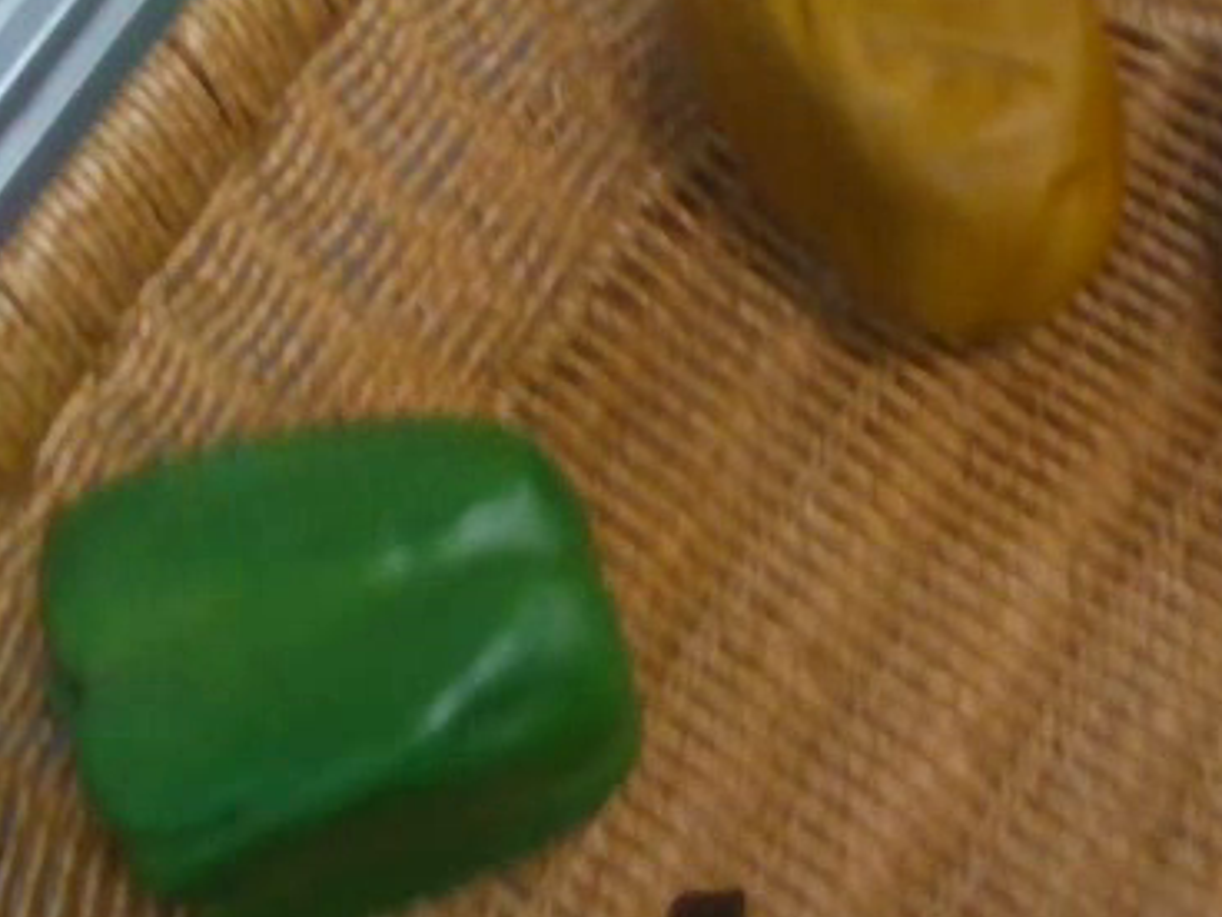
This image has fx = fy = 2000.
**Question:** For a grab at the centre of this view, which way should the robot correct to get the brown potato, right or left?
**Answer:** right

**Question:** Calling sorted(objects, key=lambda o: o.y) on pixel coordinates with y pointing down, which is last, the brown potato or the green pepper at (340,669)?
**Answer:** the green pepper

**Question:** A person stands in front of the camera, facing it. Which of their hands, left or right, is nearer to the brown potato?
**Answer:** left

